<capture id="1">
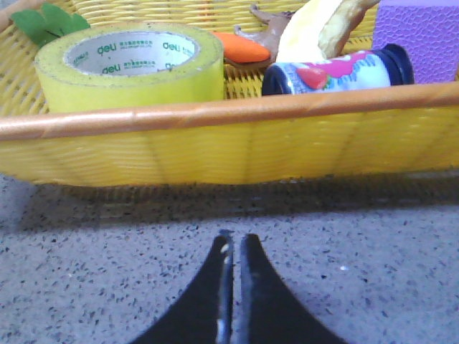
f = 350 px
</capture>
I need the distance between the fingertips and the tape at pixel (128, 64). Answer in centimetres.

About 19.4 centimeters straight-line.

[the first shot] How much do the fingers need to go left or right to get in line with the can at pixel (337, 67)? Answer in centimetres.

Roughly 6.1 centimeters right.

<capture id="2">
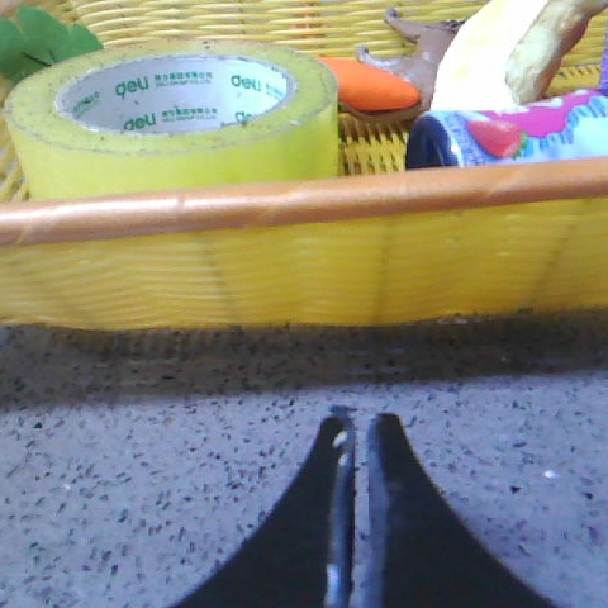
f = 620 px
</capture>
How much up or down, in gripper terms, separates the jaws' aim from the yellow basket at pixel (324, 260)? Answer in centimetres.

Target offset 2.5 centimeters up.

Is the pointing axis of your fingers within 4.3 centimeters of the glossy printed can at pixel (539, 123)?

No.

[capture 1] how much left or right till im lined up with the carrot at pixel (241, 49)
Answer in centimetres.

Probably 1.0 centimeters right.

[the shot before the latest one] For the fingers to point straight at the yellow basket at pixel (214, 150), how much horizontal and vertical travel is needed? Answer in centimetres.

I'd say 0.8 centimeters left and 2.3 centimeters up.

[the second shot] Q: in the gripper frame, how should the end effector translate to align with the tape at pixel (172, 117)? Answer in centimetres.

Go 7.4 centimeters left and 4.7 centimeters up.

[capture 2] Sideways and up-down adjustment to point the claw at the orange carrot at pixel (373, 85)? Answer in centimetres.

1.2 centimeters right and 5.8 centimeters up.

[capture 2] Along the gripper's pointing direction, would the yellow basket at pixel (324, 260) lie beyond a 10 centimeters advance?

No.

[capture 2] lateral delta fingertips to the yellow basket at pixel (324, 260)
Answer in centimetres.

Should be 0.7 centimeters left.

